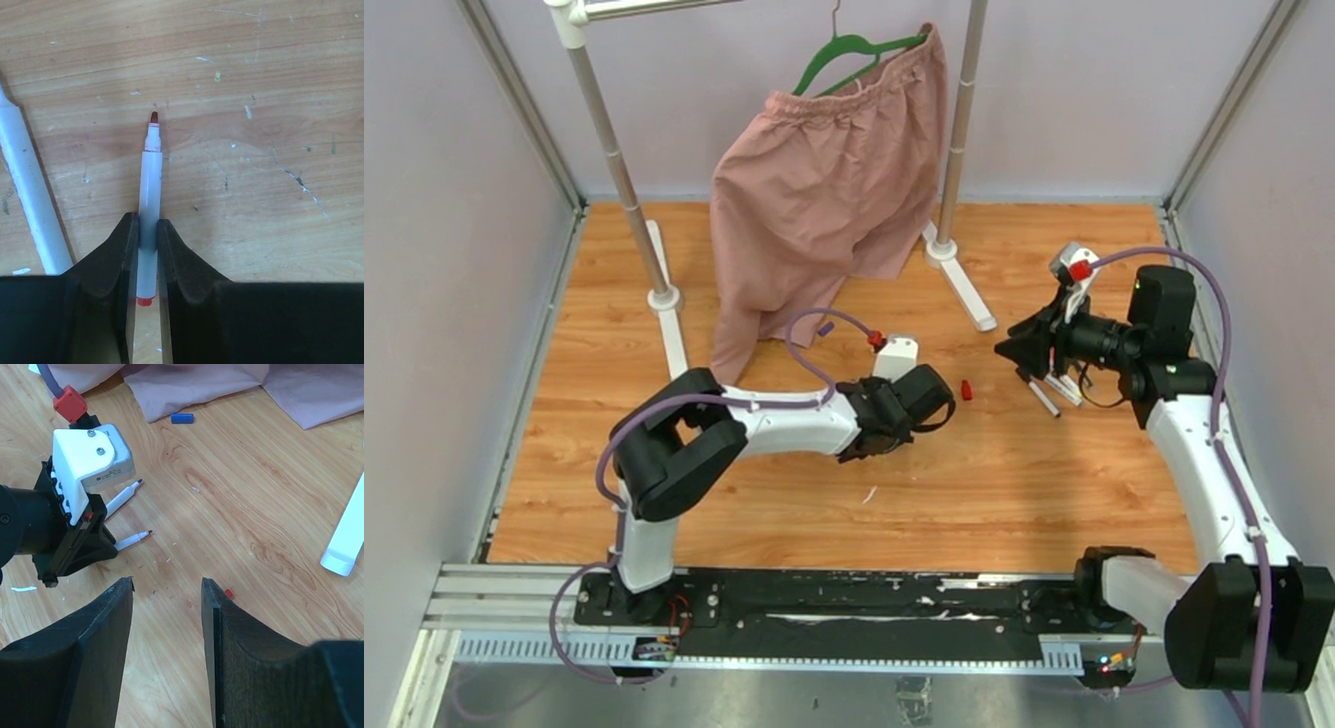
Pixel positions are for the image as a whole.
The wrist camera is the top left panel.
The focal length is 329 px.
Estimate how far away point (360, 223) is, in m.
0.155
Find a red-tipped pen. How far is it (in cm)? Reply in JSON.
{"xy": [149, 174], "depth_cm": 14.2}
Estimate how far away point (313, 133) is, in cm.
14.8
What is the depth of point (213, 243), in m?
0.155
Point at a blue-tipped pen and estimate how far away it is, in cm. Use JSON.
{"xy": [23, 186], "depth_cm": 14.0}
